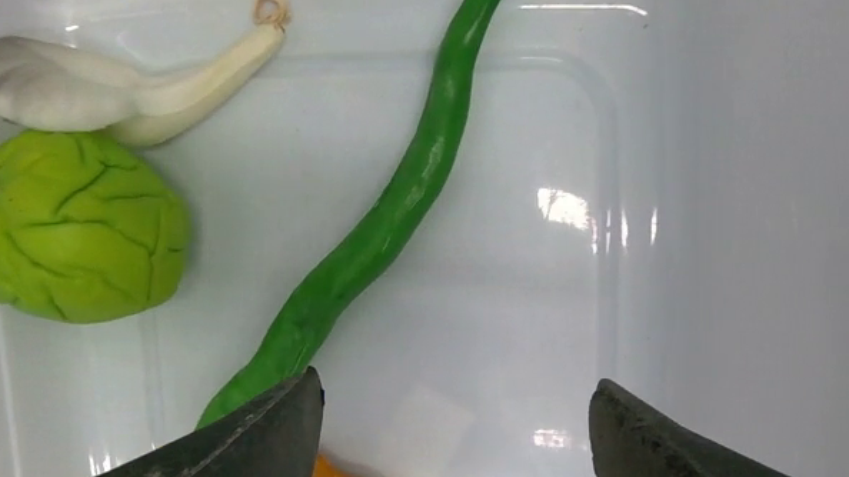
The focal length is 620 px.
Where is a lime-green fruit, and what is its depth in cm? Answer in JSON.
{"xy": [73, 222], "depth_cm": 19.4}
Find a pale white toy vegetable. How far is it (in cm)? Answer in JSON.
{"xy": [56, 87], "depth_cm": 20.5}
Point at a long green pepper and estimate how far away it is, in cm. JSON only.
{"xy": [368, 250], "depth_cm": 23.6}
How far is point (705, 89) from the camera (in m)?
0.24
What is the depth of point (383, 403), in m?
0.26
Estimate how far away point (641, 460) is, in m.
0.10
